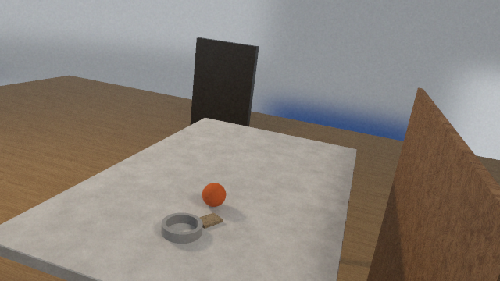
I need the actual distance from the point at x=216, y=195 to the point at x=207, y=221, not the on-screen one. 8.2cm.
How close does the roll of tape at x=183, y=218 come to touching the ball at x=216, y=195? 7.7cm.
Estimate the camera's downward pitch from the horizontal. 19 deg.
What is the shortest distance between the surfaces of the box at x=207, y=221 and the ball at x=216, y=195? 2.7cm.
